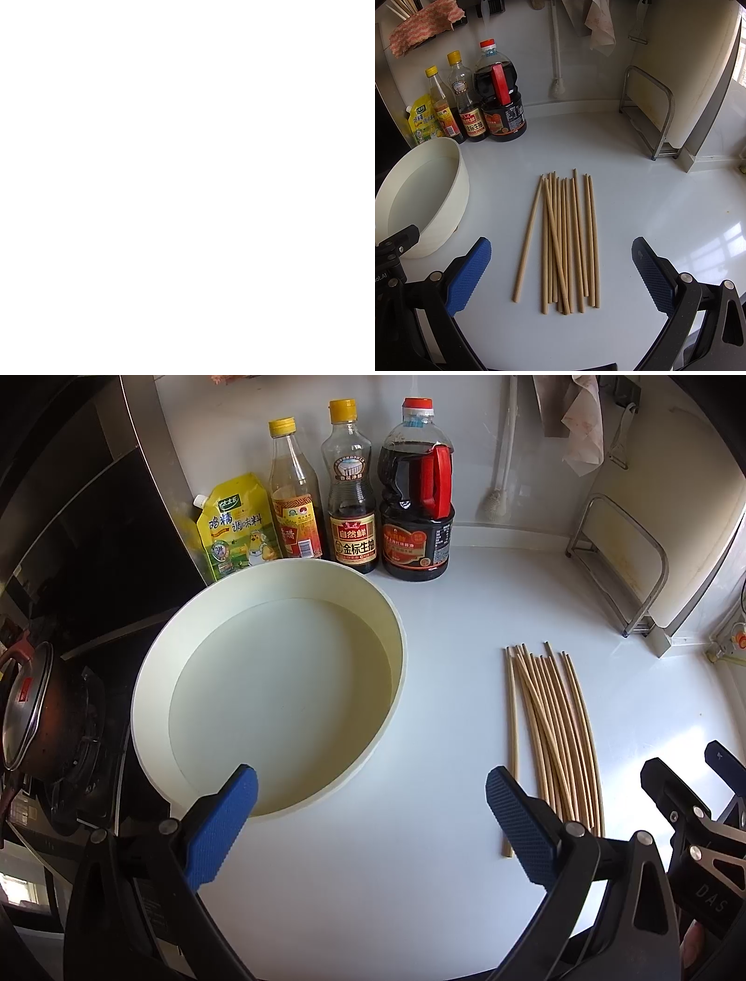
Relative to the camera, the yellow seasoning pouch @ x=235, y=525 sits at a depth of 14 in.
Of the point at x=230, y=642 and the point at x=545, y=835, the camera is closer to the point at x=545, y=835.
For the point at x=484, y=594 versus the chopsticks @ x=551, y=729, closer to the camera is the chopsticks @ x=551, y=729.
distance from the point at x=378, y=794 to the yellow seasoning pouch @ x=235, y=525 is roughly 17 in
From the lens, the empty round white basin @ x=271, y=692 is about 11 in away.
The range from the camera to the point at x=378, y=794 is 10 in.
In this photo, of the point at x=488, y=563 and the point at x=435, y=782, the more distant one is the point at x=488, y=563.
